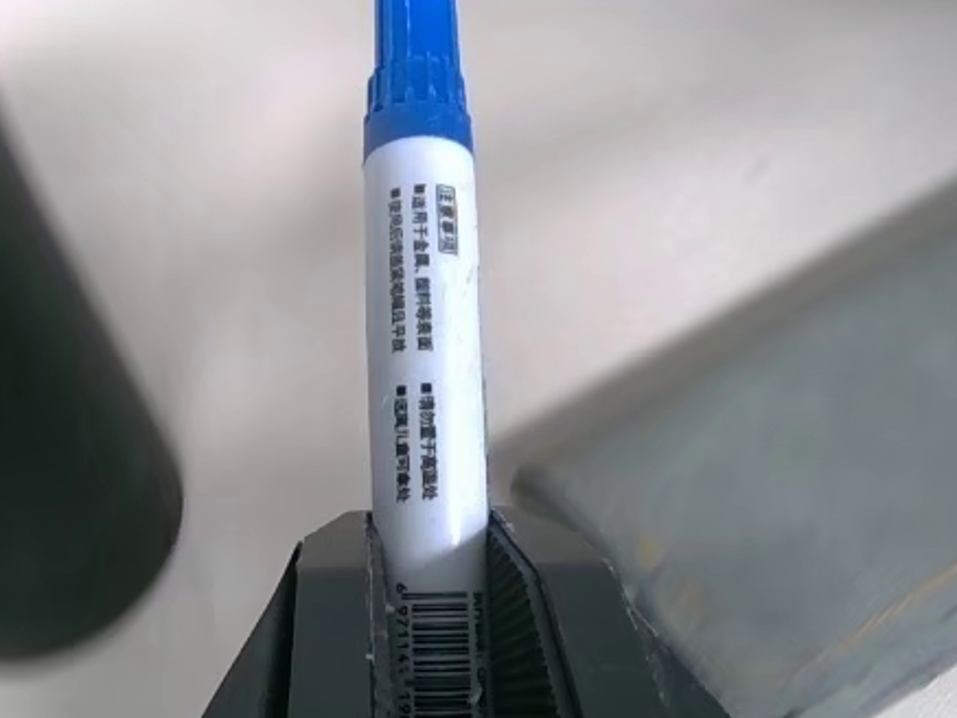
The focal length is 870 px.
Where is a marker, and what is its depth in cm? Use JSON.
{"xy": [421, 176], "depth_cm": 10.4}
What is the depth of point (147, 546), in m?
0.171
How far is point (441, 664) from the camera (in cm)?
9.0
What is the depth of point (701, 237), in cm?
19.6
